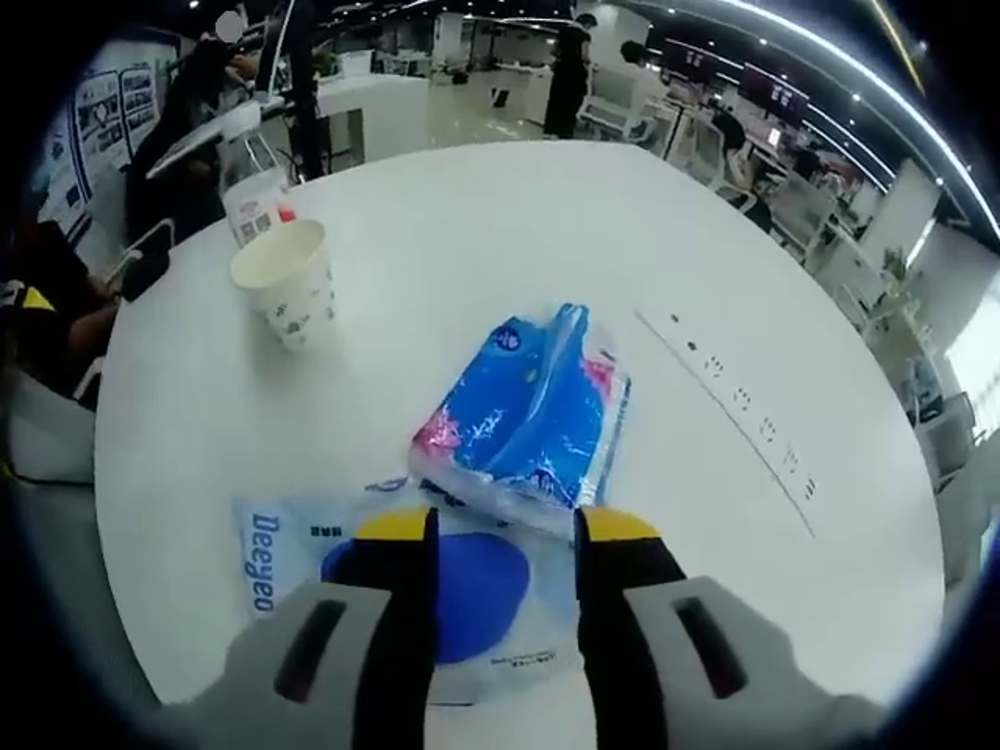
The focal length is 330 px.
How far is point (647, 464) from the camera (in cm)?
20.4
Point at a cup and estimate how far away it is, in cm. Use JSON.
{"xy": [283, 272], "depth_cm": 16.1}
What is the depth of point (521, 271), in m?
0.301
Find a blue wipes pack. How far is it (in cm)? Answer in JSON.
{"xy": [519, 441], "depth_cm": 15.8}
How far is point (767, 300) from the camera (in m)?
0.364
